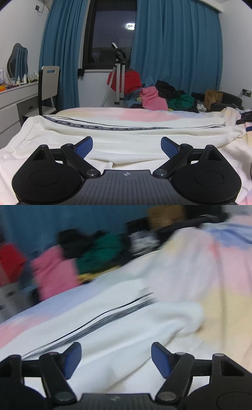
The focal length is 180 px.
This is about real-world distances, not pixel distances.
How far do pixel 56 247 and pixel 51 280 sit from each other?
1.148ft

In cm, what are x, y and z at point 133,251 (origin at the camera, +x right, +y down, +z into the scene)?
(5.5, -38.1, 115.9)

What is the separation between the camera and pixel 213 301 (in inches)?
12.52

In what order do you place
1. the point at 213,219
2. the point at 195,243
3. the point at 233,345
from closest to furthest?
the point at 233,345 → the point at 195,243 → the point at 213,219

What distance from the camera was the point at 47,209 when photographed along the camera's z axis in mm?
1241

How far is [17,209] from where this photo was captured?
1115 mm

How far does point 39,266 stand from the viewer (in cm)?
120.3

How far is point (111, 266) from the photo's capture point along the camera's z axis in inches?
42.90

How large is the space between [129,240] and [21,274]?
0.897 metres

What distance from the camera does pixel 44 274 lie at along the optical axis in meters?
1.182

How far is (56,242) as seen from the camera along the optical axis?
139.7 centimetres

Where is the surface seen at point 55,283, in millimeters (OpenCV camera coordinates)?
(-470, -164, 1116)

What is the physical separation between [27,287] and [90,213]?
2.791ft

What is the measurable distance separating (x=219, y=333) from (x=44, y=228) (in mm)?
1537

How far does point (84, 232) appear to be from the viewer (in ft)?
4.831

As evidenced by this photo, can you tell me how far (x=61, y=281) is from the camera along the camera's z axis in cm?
110.3

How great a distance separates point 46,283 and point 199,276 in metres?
1.067

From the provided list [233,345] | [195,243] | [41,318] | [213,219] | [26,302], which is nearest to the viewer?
[233,345]

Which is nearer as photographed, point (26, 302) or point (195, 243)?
point (195, 243)

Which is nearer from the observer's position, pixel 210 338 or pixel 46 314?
pixel 210 338

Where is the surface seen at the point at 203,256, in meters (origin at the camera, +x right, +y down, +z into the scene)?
(0.220, -0.144, 0.451)

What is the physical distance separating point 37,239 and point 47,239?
0.305 feet

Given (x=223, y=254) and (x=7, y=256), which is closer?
(x=223, y=254)
